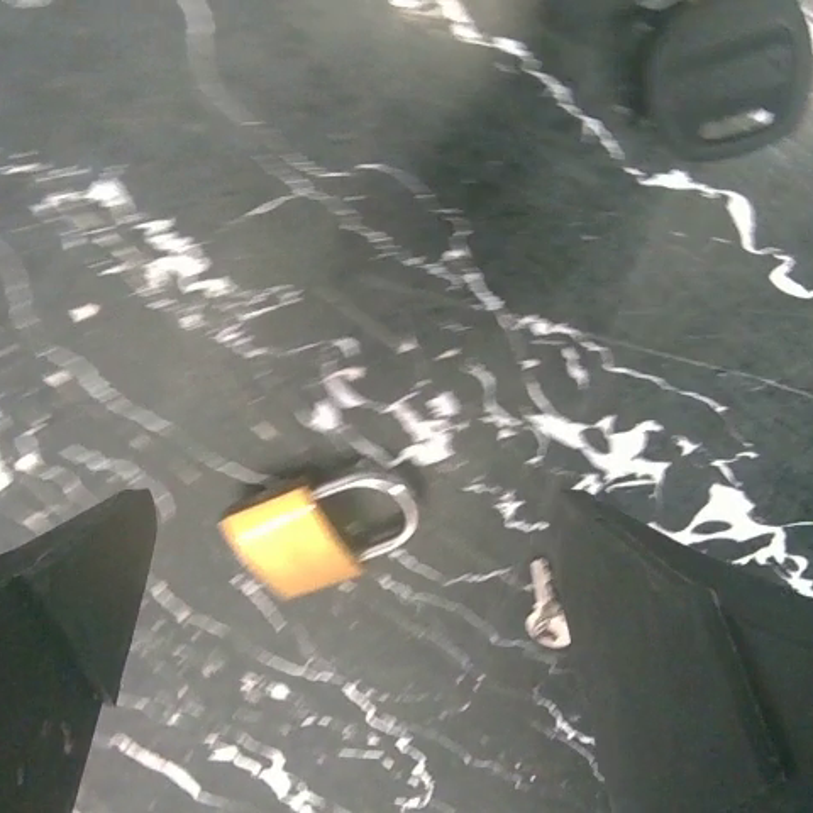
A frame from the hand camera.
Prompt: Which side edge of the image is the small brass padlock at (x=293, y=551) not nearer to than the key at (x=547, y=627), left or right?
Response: Right.

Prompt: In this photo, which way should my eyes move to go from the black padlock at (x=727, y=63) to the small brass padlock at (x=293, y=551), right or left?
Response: Left.

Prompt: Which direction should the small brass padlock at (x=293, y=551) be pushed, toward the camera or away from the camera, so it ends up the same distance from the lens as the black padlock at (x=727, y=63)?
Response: Toward the camera.

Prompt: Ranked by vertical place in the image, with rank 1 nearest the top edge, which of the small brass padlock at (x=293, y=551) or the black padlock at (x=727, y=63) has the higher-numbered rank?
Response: The small brass padlock.

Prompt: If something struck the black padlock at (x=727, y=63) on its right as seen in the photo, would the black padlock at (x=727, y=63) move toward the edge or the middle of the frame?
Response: The middle.

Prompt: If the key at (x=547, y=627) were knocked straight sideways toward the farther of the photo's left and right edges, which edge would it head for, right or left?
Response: Left.

